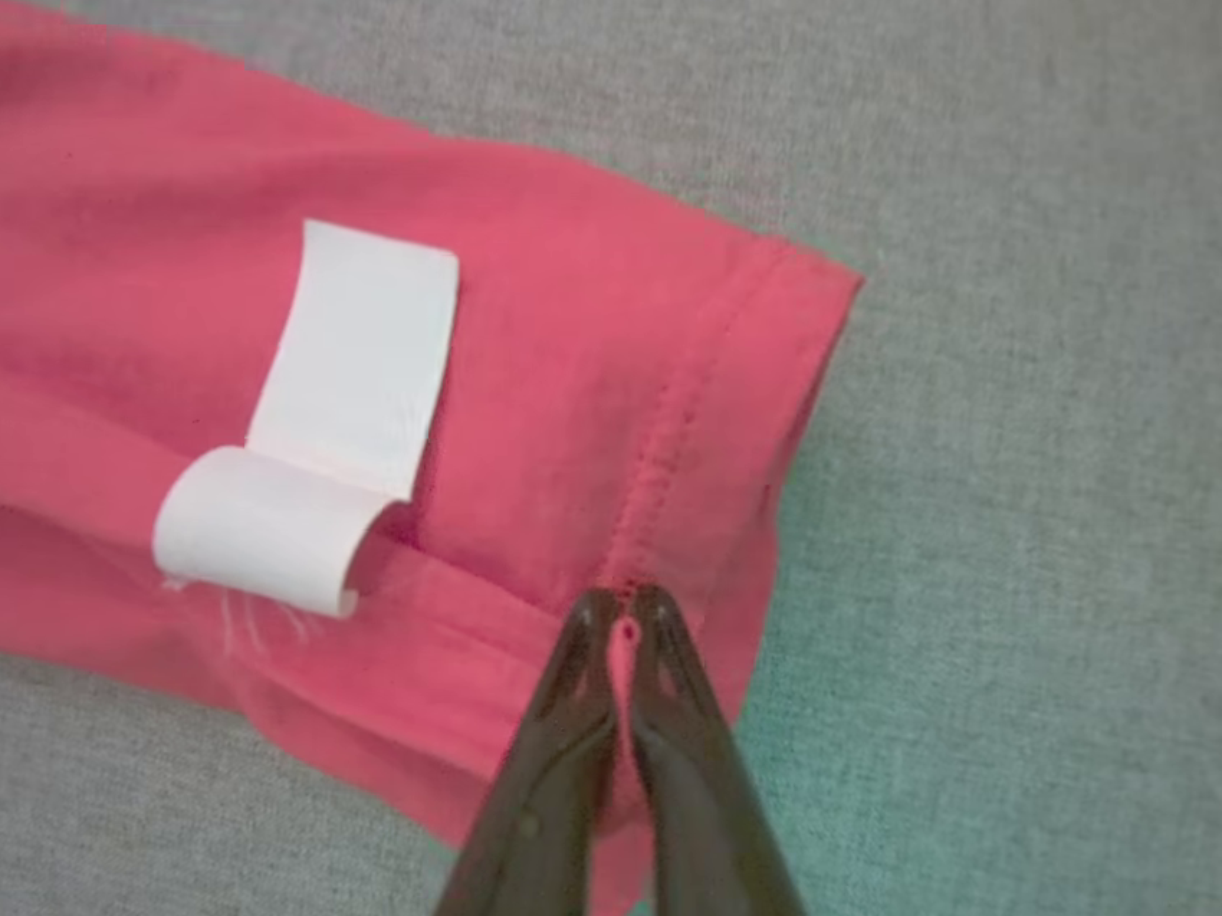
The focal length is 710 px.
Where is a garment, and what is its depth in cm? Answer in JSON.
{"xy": [9, 189], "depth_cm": 13.0}
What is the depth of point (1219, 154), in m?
0.140
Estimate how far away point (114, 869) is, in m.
0.134
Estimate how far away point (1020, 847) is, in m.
0.126
